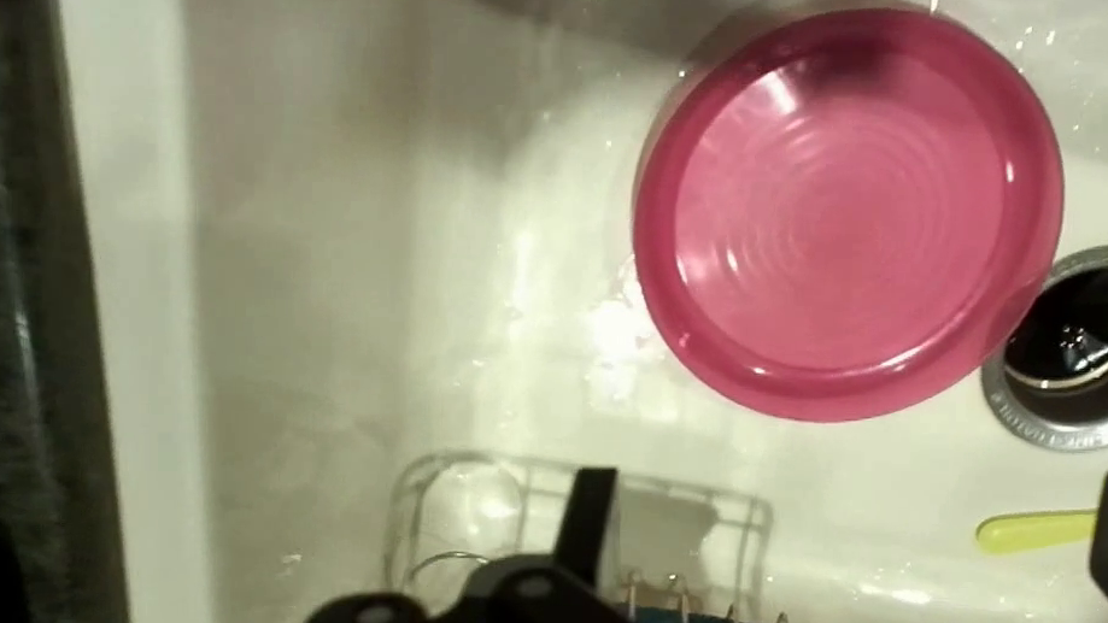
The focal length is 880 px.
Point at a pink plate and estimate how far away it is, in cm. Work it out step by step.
Position in the image: (853, 184)
Edges: (672, 348), (1024, 82)
Size in pixels = √((1024 - 672)² + (348 - 82)²) = 441 px
Actual size ≈ 18.7 cm
Depth = focal length × actual size / size in pixels = 880 × 18.7 / 441 = 37.3 cm
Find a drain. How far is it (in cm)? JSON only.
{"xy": [1094, 371], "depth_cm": 45.5}
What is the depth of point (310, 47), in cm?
25.8
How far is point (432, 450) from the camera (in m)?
0.44
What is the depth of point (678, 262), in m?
0.41
